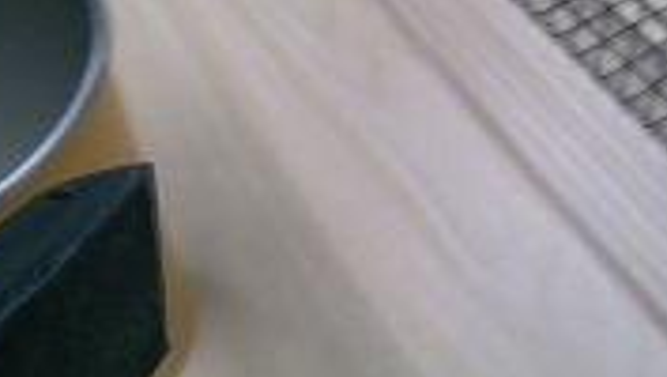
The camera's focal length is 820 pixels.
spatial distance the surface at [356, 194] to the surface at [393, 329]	4.9cm
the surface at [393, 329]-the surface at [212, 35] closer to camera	The surface at [393, 329]
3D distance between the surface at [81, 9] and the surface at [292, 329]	11.3cm
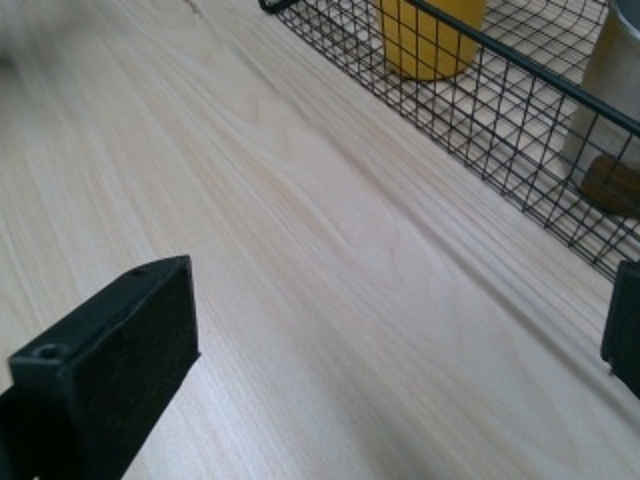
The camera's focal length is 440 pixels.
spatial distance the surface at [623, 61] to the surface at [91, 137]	29.7cm
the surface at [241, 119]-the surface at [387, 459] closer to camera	The surface at [387, 459]
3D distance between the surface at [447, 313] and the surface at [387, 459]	6.4cm
